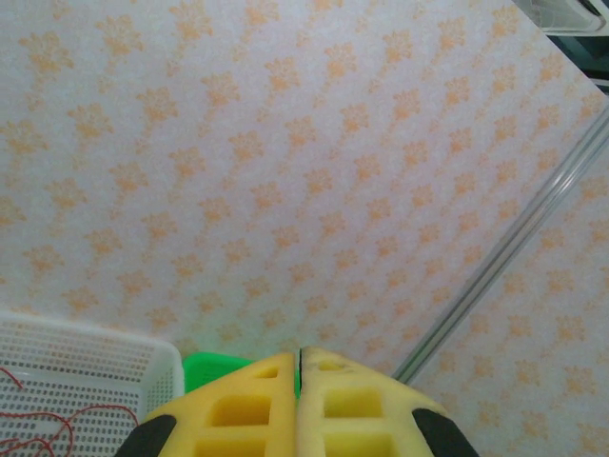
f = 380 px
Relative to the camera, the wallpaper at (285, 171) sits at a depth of 25.3in.
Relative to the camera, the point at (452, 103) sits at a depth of 26.0in.
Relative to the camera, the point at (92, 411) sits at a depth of 25.6in.
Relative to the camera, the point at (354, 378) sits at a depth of 2.9in.
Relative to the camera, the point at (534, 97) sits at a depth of 27.5in.
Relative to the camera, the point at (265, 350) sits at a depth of 32.8in.
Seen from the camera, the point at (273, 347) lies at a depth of 32.8in.
